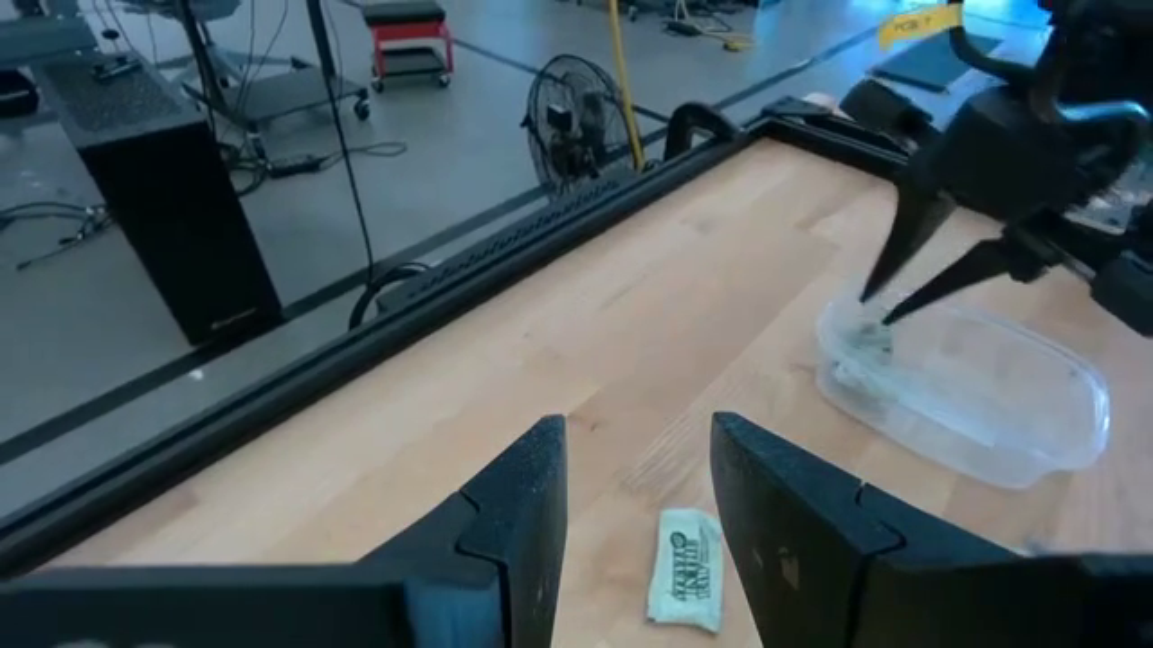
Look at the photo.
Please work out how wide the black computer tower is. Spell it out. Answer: Ten inches.
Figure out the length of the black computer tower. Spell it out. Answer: Thirty-one inches.
